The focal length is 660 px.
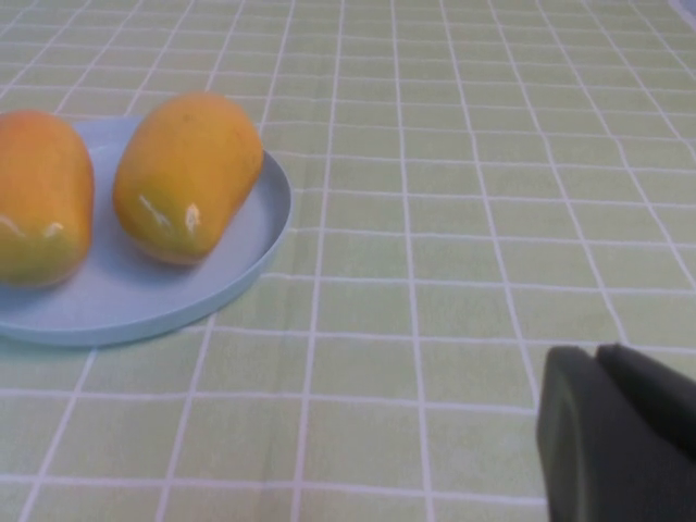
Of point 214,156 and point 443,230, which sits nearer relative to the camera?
point 214,156

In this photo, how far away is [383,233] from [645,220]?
0.516 ft

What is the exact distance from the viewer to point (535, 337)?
31.9 cm

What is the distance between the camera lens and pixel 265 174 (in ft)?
1.295

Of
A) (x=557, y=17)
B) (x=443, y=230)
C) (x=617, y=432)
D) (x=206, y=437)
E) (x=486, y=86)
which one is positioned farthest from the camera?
(x=557, y=17)

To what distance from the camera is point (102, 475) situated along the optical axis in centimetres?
25.6

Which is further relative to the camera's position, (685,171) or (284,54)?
(284,54)

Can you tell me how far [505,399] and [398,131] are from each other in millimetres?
233

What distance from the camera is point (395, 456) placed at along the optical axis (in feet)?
0.875

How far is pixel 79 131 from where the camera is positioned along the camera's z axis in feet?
1.362

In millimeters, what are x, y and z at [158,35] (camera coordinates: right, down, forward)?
(-158, -202, 561)

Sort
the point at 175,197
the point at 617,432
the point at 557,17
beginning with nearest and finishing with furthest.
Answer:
1. the point at 617,432
2. the point at 175,197
3. the point at 557,17

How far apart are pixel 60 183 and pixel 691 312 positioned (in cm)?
31.3

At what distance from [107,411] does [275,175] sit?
171mm

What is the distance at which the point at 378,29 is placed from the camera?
590 millimetres

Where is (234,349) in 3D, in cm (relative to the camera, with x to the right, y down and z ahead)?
(-5.2, 3.5, 30.6)

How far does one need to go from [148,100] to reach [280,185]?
157mm

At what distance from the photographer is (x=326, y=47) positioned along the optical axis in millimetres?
558

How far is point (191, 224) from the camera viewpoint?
0.311 m

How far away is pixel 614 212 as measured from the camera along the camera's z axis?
0.398 m

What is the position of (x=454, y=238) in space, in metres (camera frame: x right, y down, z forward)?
(0.061, -0.021, 0.373)

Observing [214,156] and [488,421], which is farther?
[214,156]

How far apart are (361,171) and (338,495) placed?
226 mm
